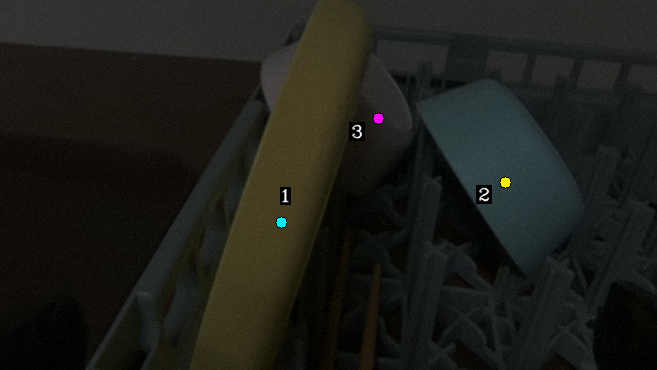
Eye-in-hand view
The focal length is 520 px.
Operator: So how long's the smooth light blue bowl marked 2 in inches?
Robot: Approx. 4.0 inches.
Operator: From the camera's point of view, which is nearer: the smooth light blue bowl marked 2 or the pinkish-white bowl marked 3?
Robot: The smooth light blue bowl.
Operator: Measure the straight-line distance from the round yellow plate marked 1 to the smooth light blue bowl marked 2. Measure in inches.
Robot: Approx. 6.0 inches.
